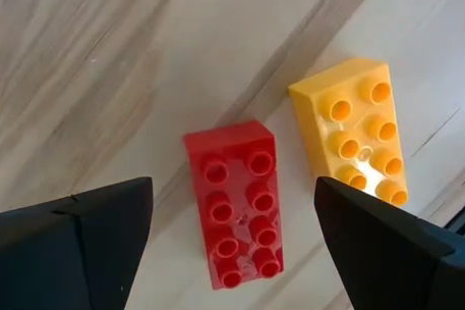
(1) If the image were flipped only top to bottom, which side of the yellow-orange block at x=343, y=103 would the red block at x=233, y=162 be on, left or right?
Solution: left
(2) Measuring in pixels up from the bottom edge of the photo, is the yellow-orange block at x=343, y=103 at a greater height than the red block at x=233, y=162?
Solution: yes
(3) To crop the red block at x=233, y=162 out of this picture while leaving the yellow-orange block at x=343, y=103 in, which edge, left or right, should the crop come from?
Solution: left
